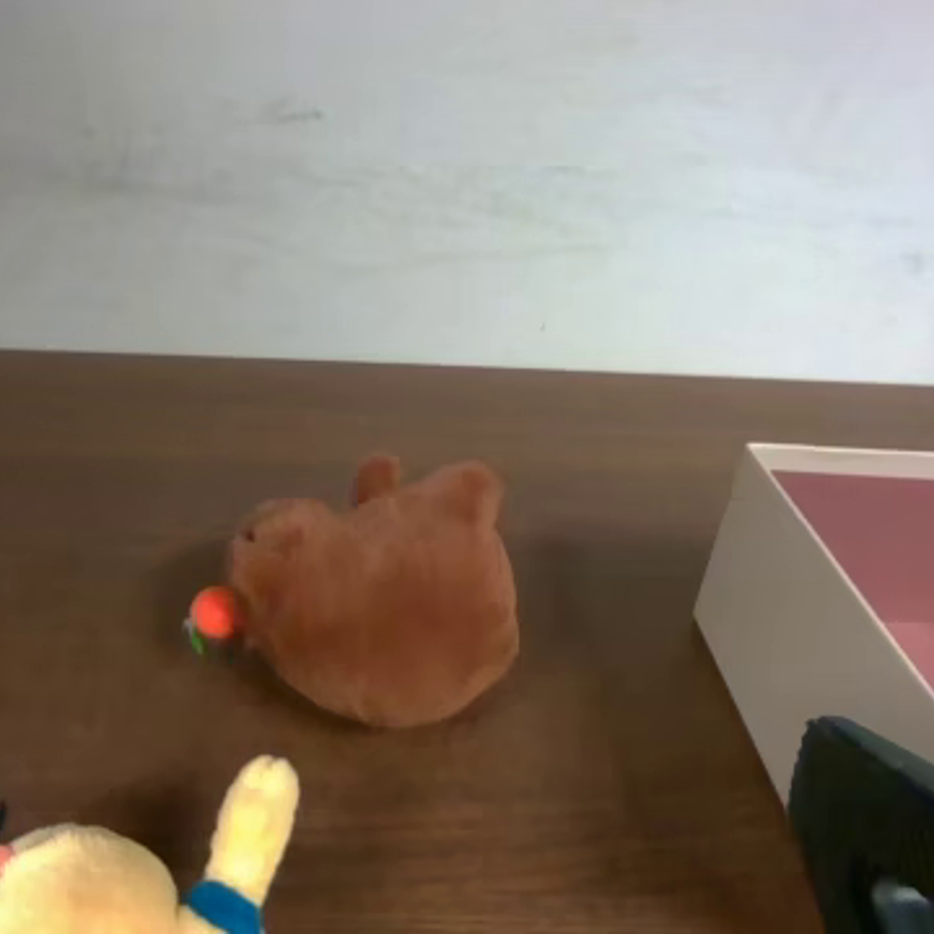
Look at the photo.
Operator: If the box drawn around the brown plush toy seen at (367, 600) is expanded until it covers the yellow plush toy seen at (79, 883) too, which vertical edge of the box stays where it was, the right or left one? Answer in JSON.
Robot: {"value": "right"}
Operator: Reading across the image the way English is read, which one comes later, the brown plush toy seen at (367, 600) or the yellow plush toy seen at (79, 883)? Answer in JSON.
Robot: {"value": "the brown plush toy"}
Operator: Would the yellow plush toy seen at (79, 883) need a longer hook than the brown plush toy seen at (367, 600) to pull it in to the camera? Answer in JSON.
Robot: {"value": "no"}
Operator: If a cord tied at the lens exactly reached the yellow plush toy seen at (79, 883), would it be too short for the brown plush toy seen at (367, 600)? Answer in JSON.
Robot: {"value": "yes"}
